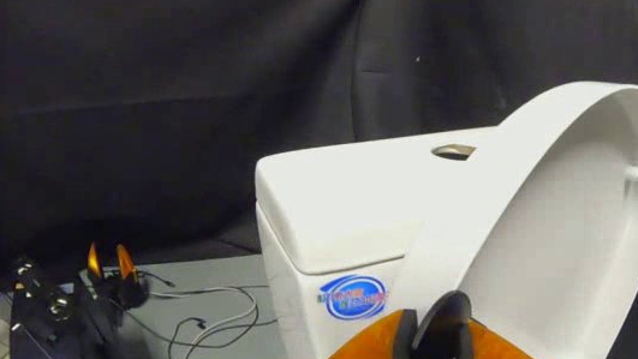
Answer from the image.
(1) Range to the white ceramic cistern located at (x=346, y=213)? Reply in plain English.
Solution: Its depth is about 8.6 inches.
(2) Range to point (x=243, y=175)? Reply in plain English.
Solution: Its depth is about 41.9 inches.
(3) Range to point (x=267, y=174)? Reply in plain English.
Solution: Its depth is about 10.6 inches.
